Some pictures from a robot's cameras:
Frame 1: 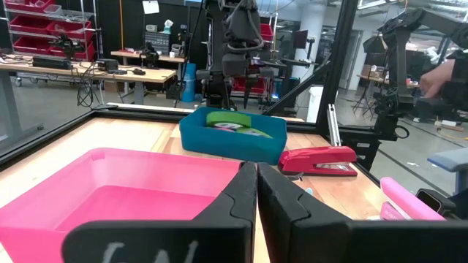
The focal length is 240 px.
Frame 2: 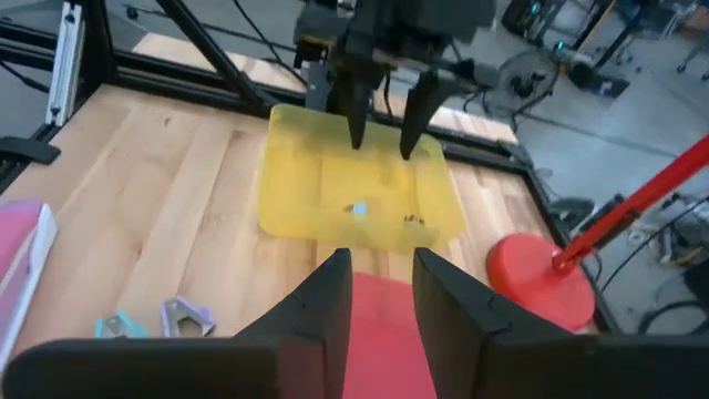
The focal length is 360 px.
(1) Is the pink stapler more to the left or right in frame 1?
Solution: right
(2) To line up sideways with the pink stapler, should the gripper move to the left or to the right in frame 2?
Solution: left
